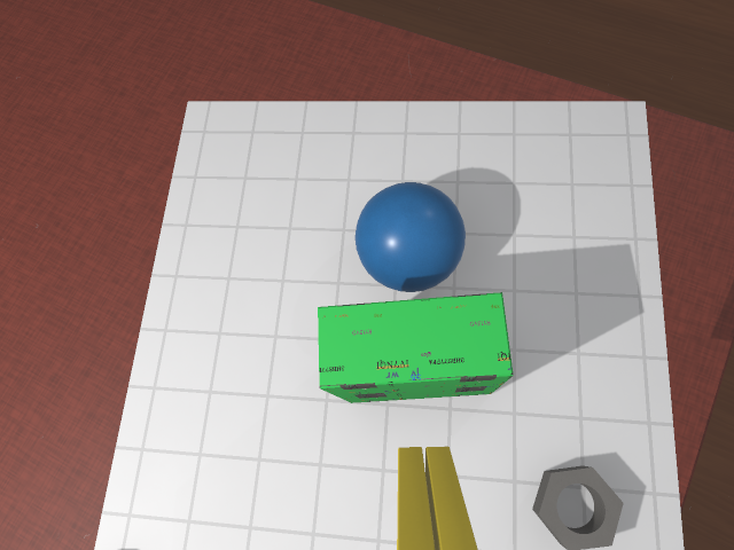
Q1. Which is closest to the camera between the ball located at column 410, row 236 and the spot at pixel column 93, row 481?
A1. ball located at column 410, row 236

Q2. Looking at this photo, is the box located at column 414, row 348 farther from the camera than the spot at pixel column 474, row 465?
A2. No.

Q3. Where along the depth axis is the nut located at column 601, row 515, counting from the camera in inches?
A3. 11.0

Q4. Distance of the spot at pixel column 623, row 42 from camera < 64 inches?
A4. Yes.

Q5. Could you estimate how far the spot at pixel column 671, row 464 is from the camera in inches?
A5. 11.7

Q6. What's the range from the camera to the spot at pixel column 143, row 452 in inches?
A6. 13.2

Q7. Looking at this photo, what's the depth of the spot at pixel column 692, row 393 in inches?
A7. 12.0

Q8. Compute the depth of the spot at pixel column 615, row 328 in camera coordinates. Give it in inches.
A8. 12.7

